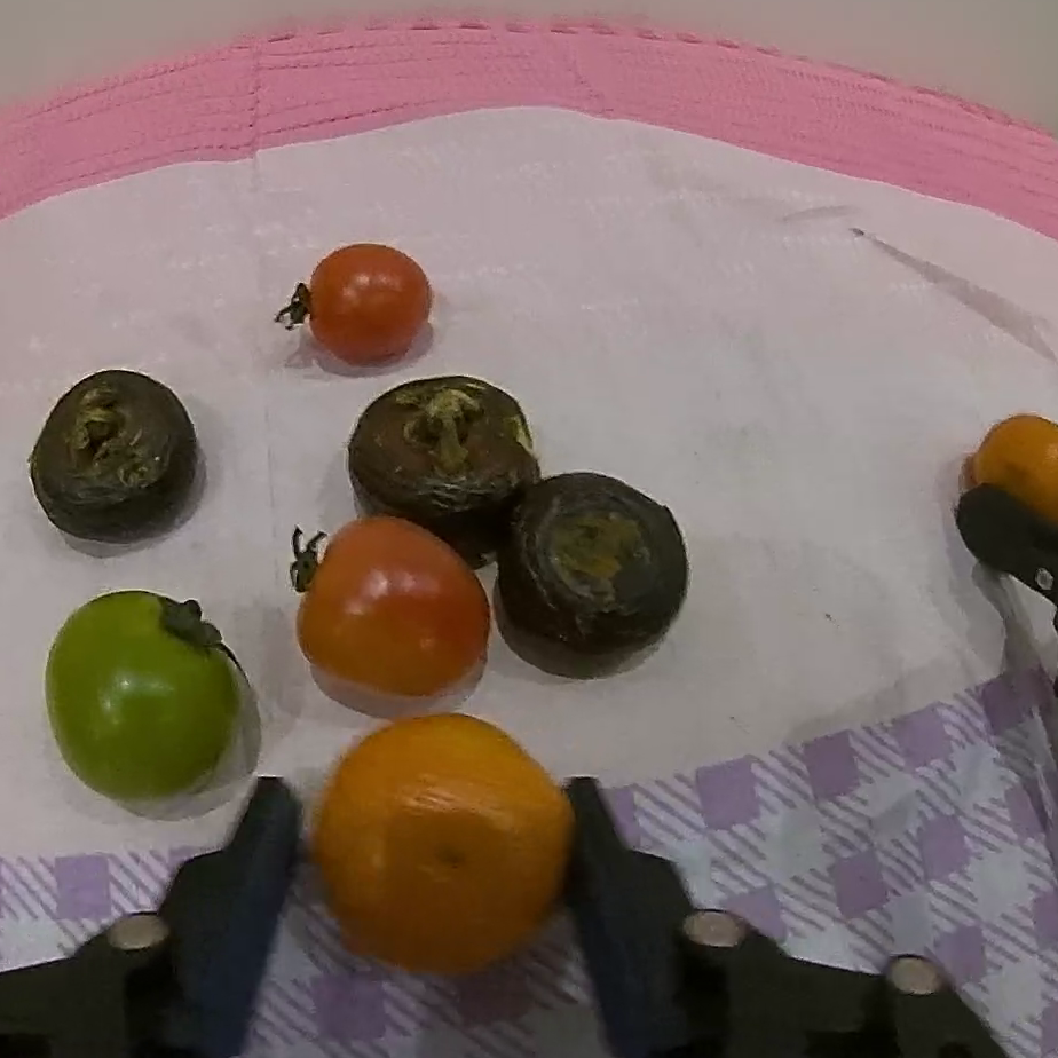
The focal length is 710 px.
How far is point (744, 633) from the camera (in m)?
0.142
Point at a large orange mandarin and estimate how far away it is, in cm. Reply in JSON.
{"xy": [441, 842], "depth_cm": 9.6}
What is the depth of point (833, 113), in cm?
26.5
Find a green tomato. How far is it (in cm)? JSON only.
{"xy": [142, 687], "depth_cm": 10.5}
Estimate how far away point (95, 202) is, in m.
0.218
